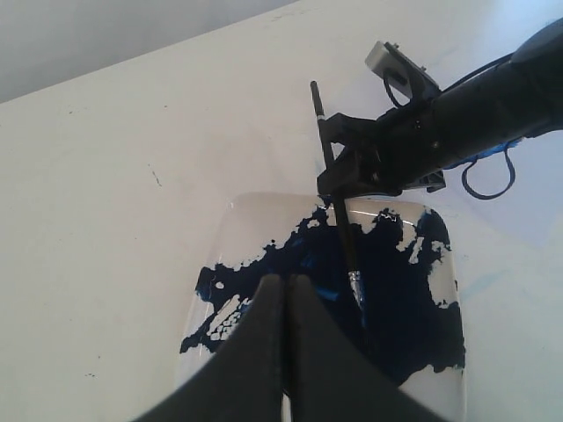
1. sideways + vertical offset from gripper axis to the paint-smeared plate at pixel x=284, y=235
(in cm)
right: 0.3 centimetres, down: 13.3 centimetres
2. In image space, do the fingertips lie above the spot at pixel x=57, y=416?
yes
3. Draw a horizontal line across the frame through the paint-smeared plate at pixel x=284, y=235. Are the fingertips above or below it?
below
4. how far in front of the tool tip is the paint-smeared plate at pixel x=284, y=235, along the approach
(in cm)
31.3 centimetres
